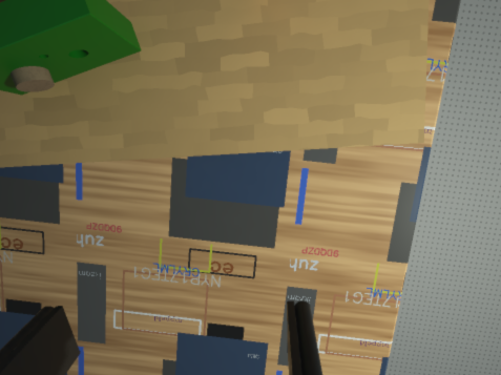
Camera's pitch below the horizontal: 81 degrees
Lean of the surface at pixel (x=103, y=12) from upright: 0 degrees
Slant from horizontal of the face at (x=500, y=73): 0 degrees
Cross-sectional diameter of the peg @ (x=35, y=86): 2.2 cm
